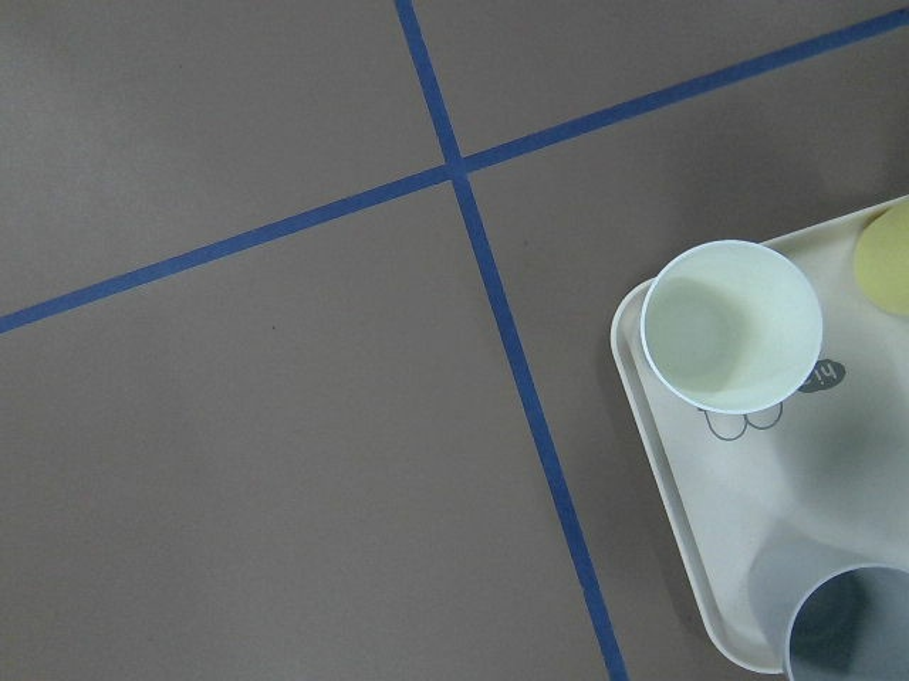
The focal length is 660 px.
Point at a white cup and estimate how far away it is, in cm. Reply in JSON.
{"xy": [730, 315], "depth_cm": 36.5}
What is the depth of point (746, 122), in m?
0.37
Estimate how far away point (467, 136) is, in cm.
38.9
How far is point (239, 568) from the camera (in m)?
0.39
